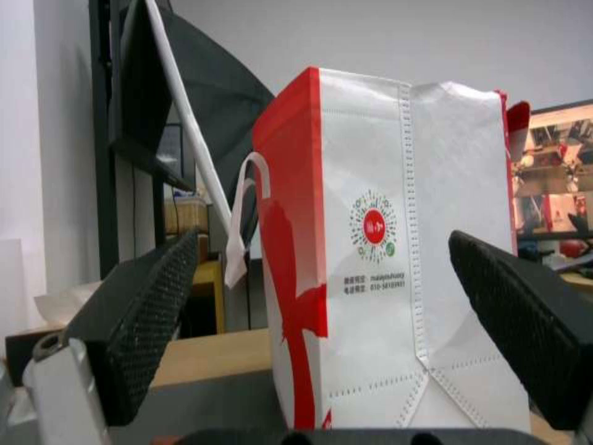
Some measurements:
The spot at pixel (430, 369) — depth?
Approx. 26.0 cm
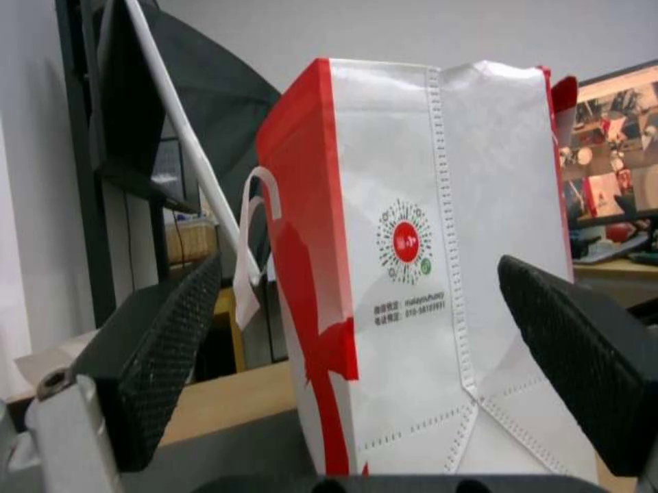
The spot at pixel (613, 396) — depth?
Approx. 7.5 cm
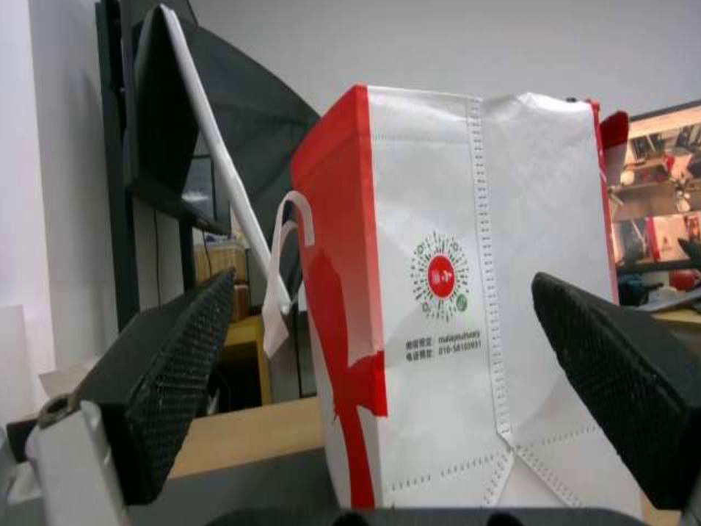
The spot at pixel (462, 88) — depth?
Approx. 249.6 cm
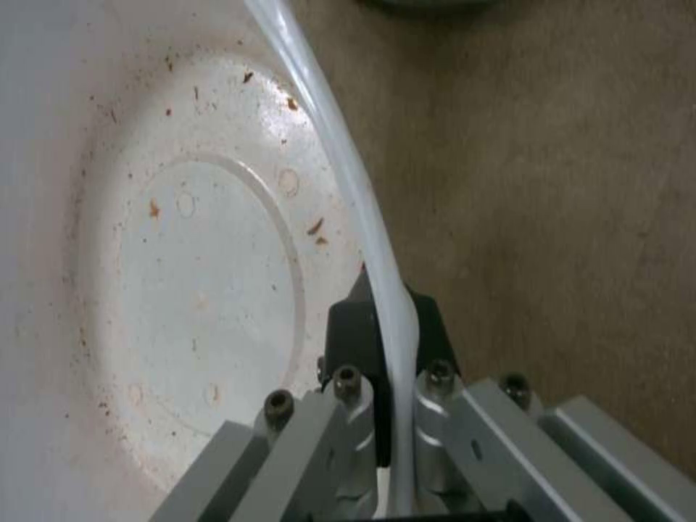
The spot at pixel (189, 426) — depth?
Approx. 19.9 cm
